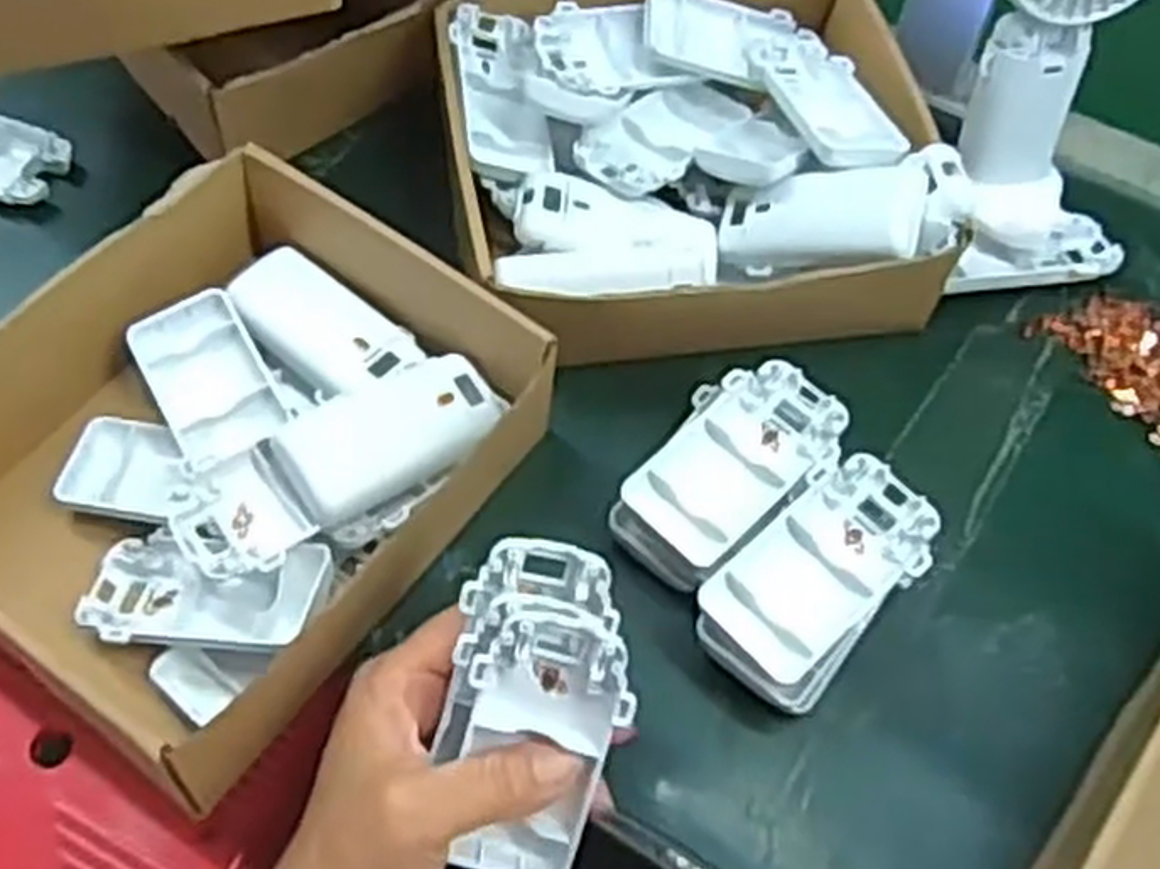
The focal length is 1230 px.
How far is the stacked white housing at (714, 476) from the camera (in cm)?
50.0
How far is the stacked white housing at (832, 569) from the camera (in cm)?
47.3
